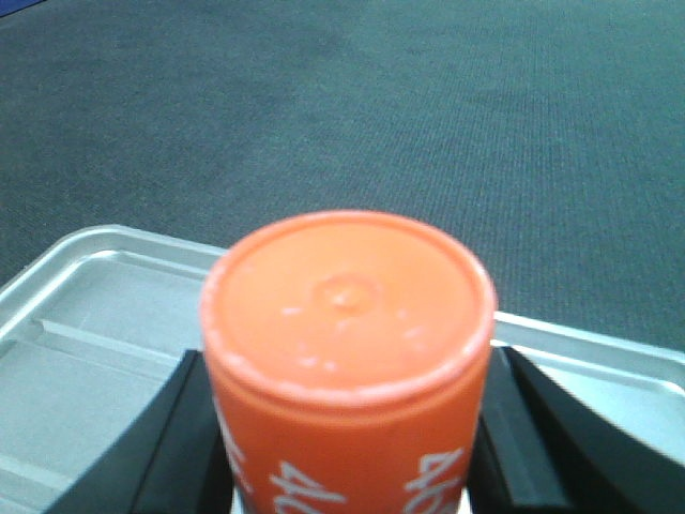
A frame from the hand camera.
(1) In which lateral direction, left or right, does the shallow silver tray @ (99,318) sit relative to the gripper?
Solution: left
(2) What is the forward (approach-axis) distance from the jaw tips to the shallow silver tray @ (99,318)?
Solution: 0.058 metres
